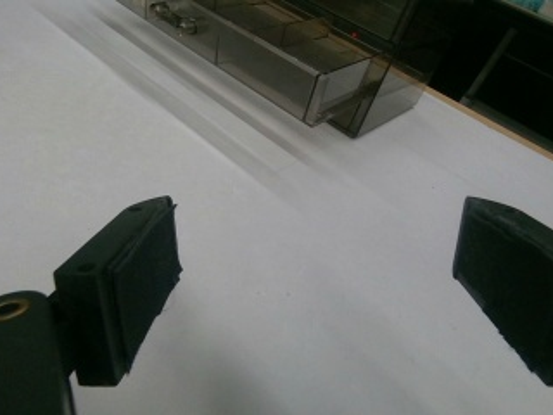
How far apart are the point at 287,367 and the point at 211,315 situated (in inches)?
1.33

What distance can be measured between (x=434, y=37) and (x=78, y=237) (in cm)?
27.8

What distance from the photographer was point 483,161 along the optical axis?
1.042 ft

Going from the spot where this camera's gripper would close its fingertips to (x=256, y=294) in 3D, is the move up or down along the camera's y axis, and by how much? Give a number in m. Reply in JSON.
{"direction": "down", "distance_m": 0.029}

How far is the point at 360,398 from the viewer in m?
0.134

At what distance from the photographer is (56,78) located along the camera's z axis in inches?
9.08

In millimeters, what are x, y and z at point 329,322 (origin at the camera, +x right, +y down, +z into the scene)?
(22, 47, 154)

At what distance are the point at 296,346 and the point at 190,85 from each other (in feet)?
0.669

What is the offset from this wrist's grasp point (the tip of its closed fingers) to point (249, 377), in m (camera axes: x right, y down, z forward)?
(-0.021, 0.052, 0.017)

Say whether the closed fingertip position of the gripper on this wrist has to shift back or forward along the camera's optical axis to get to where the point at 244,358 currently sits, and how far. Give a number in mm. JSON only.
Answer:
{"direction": "forward", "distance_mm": 21}

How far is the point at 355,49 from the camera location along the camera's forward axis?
10.04 inches

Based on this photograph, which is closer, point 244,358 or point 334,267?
point 244,358

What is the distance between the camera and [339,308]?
161 mm

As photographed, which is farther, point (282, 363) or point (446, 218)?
point (446, 218)

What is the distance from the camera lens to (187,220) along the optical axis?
0.571 ft

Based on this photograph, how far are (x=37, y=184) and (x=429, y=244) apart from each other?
0.656 feet

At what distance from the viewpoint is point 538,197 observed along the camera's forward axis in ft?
0.979

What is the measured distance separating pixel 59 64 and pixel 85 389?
21.8cm

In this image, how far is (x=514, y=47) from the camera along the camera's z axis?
1.342 metres

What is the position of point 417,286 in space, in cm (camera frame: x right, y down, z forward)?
(7.0, 3.9, 18.4)

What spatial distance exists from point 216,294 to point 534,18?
1.167 m

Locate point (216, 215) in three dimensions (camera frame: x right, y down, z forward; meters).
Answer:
(-0.028, 0.004, 0.182)

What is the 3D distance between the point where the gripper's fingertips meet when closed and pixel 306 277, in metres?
0.062

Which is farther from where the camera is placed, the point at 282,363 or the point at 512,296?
the point at 282,363

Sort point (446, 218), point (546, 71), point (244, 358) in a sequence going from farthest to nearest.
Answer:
point (546, 71)
point (446, 218)
point (244, 358)

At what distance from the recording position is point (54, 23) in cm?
28.5

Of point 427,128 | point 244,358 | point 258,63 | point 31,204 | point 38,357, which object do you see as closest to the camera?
point 38,357
